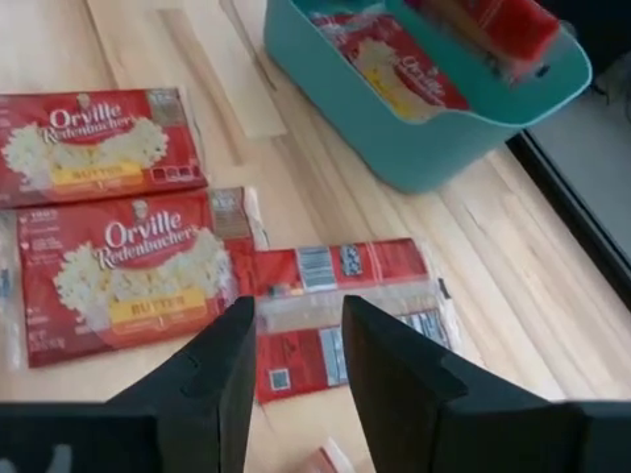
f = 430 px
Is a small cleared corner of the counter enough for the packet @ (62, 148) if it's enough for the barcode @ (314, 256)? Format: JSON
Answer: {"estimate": "no"}
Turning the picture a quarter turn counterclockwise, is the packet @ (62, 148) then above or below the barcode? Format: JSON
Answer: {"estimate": "below"}
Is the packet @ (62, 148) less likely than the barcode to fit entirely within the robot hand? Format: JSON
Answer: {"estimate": "yes"}
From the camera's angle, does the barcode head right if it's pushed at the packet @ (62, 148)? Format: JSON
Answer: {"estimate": "no"}
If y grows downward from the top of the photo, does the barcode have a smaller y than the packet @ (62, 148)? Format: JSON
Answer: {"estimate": "no"}
